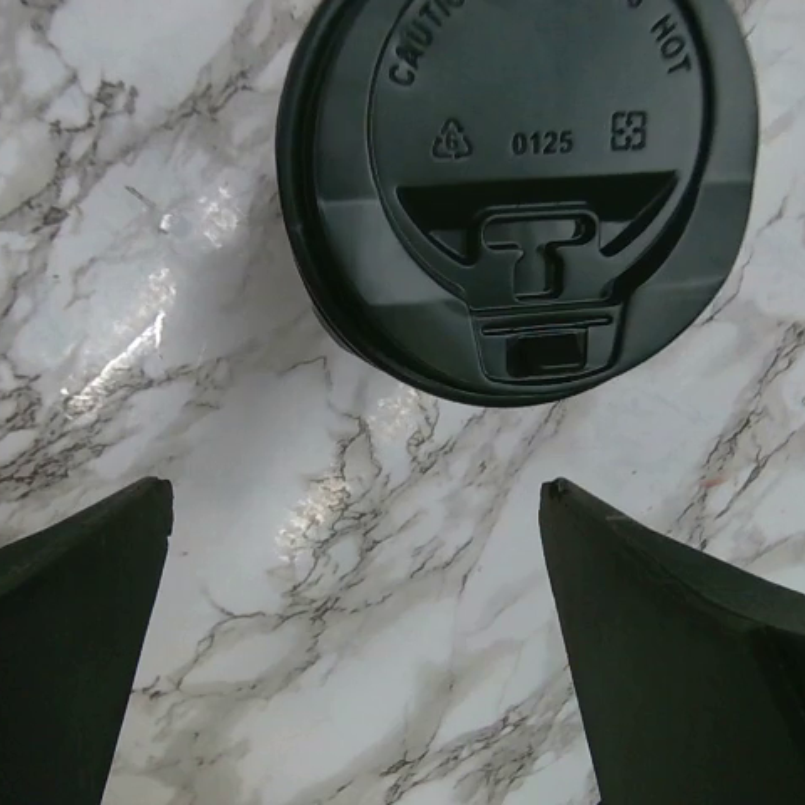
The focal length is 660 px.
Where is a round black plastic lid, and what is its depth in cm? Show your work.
Pixel: (517, 176)
Endpoints: (282, 202), (748, 202)
Span in the image = 748 - 282 = 466 px
True span ~ 8.2 cm
Distance = focal length * true span / span in the image = 660 * 8.2 / 466 = 11.6 cm
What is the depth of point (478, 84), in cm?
10.6
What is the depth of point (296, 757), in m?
0.288
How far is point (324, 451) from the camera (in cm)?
24.7
